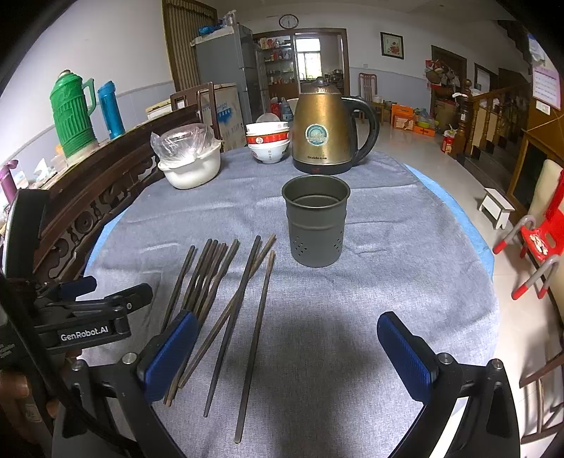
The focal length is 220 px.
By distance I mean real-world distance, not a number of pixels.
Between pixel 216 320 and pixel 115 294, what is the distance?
14.3cm

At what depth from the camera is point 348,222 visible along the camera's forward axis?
1.173 ft

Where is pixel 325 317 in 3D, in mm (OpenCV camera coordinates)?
(46, 80, 239)

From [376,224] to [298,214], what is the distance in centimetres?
17.7

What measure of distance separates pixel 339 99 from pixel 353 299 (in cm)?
42.1

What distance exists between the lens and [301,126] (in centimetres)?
44.1

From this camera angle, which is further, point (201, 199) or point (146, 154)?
point (146, 154)

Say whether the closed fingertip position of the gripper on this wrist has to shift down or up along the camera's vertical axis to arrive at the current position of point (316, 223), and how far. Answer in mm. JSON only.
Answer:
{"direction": "up", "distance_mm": 64}

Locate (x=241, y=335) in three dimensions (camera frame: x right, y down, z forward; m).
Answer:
(-0.050, 0.100, 0.232)

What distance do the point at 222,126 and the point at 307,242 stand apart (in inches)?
82.16

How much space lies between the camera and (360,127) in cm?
308.6

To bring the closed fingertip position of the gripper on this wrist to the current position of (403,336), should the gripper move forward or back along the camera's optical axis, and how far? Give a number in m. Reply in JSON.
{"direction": "back", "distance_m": 0.049}

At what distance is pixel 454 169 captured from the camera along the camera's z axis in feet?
6.185

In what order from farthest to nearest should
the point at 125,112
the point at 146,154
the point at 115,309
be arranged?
1. the point at 125,112
2. the point at 146,154
3. the point at 115,309

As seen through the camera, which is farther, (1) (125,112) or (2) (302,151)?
(1) (125,112)

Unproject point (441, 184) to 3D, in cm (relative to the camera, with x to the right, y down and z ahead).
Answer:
(150.1, -61.6, 162.2)

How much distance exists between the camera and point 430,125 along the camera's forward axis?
114.54 inches

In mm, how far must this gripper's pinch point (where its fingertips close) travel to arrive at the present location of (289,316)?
124

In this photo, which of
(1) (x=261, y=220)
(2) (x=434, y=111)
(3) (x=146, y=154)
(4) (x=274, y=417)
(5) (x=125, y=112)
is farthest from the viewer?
(2) (x=434, y=111)

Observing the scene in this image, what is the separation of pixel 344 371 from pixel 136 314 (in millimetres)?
293

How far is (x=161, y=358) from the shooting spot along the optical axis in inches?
2.68

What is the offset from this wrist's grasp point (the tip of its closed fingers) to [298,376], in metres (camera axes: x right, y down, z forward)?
(0.012, 0.094, 0.064)

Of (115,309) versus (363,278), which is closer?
(115,309)

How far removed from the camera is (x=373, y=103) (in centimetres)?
329.3

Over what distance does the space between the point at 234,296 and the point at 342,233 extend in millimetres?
159

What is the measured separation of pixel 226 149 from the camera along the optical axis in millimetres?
2009

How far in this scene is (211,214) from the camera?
1.372 feet
